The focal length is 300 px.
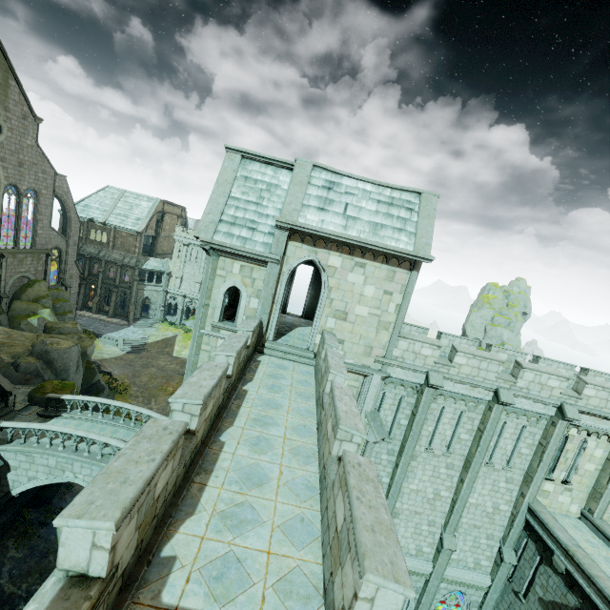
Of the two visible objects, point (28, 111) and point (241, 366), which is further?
point (28, 111)

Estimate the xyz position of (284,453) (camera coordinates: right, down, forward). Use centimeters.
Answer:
(-51, 369, 759)

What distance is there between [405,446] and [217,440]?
10794 millimetres

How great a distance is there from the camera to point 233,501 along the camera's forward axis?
231 inches

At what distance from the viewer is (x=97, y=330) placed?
1751 inches

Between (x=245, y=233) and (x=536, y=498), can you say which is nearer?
(x=245, y=233)

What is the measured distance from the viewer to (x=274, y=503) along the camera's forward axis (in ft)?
19.9

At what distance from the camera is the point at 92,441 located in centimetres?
1602

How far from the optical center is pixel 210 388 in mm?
6586

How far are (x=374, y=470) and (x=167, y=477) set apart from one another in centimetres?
345

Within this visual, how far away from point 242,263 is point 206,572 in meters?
11.0

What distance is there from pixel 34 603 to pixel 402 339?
43.9ft

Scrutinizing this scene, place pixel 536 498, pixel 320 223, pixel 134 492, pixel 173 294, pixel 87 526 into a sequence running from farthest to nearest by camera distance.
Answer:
pixel 173 294 → pixel 536 498 → pixel 320 223 → pixel 134 492 → pixel 87 526

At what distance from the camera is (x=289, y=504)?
6.12m

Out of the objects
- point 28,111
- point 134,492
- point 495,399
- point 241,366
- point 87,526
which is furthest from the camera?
point 28,111

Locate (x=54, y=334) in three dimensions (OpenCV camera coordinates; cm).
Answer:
(-2288, 266, 2789)

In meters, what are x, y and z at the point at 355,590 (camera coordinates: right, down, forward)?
(0.59, 3.38, 3.61)

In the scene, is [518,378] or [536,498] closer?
[518,378]

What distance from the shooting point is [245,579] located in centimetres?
461

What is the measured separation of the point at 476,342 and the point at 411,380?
5976mm

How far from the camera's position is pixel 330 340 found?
12.6 metres

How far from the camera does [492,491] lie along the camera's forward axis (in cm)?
1573

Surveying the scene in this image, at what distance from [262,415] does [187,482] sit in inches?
126
